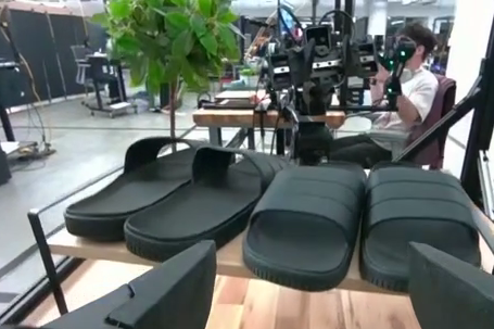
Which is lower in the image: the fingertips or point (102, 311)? In the image, point (102, 311) appears lower than the fingertips.
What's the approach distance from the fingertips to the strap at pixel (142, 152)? It's 35.3cm.
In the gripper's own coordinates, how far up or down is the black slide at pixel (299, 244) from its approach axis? It's 7.9cm down in the gripper's frame.
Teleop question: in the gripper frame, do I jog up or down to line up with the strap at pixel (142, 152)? It's down in the gripper's frame.
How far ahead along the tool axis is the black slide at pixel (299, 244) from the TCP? Estimated 16.3cm.
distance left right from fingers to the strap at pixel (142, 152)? It's 19.8cm left.
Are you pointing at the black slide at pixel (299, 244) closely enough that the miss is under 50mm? no
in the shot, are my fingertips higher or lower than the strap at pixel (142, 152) In the shot, the fingertips appear lower than the strap at pixel (142, 152).
